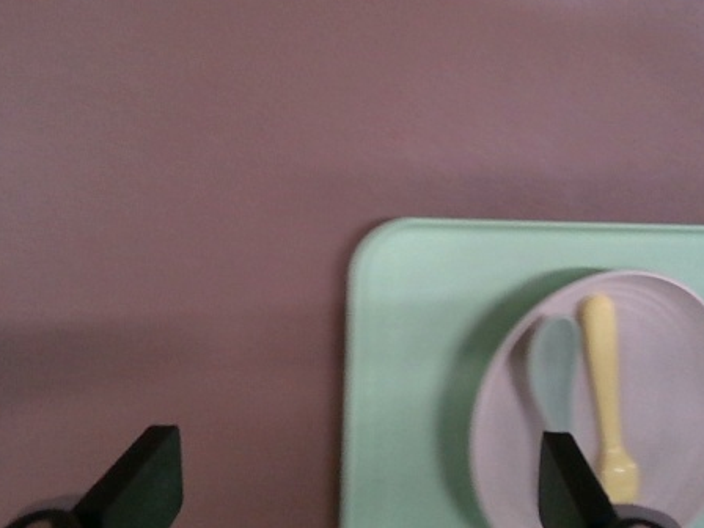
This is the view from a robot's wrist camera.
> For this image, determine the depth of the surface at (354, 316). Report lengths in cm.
34.6 cm
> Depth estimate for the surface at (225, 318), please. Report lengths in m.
0.335 m
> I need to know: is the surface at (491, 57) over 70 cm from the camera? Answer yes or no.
No
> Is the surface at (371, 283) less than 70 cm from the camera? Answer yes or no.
Yes
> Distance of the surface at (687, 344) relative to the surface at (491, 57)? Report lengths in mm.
227 mm
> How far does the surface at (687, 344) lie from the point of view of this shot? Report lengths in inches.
15.2 in
